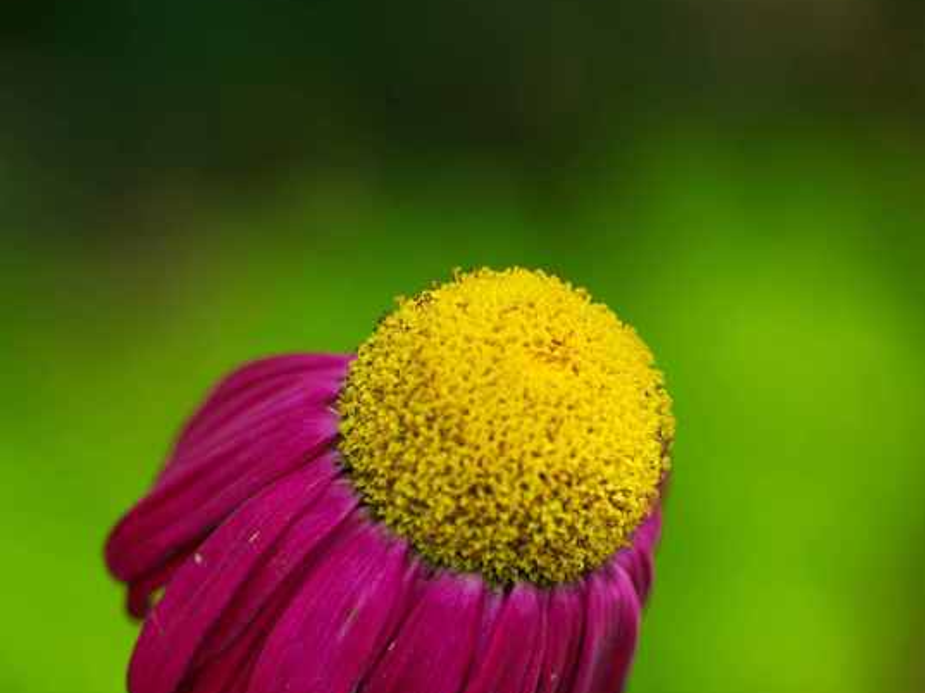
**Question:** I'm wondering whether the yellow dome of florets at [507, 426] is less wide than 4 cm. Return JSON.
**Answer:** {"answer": true}

